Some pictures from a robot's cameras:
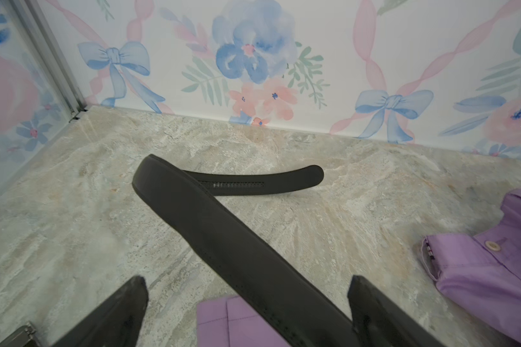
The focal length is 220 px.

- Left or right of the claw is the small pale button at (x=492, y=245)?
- right
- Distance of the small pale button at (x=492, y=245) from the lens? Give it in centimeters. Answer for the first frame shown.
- 28.4 centimetres
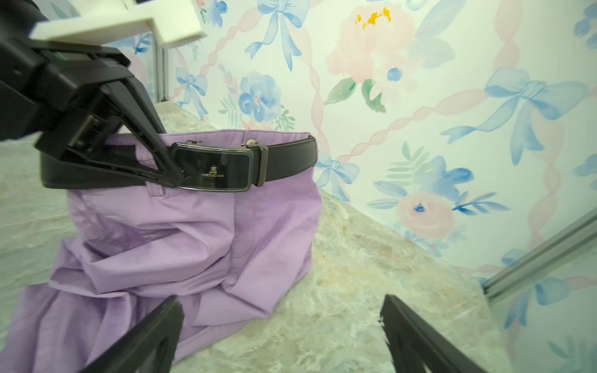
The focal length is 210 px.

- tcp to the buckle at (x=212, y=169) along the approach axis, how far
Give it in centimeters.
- 11.0 centimetres
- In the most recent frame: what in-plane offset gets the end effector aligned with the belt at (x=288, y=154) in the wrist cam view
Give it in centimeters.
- 0.1 centimetres to the right, 1.7 centimetres up
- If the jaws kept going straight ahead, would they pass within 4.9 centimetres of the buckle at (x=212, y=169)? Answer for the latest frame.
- no
